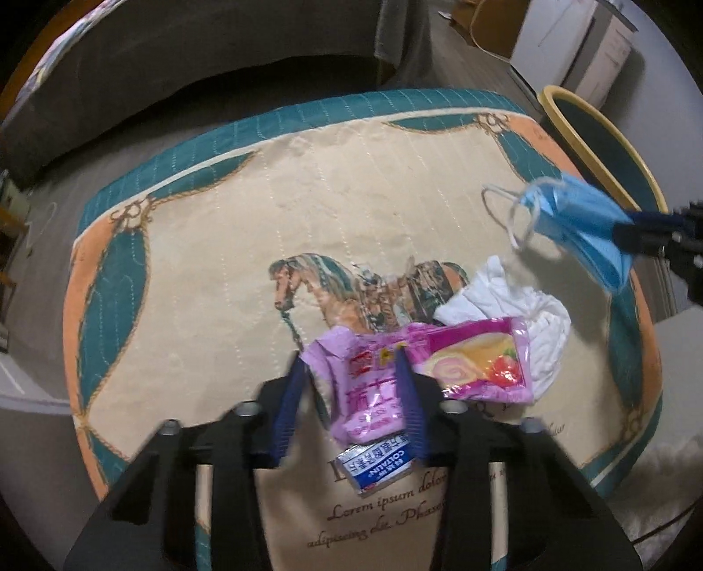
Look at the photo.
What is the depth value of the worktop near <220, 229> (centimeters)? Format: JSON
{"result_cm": 15.8}
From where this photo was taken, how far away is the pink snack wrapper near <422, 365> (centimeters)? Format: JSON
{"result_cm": 11.6}
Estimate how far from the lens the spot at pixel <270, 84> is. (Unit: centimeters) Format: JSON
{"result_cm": 58.6}
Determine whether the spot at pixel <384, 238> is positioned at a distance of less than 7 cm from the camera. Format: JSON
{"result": false}
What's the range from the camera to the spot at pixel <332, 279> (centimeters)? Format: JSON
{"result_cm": 15.1}
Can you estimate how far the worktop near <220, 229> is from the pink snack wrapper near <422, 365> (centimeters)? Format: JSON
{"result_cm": 14.5}
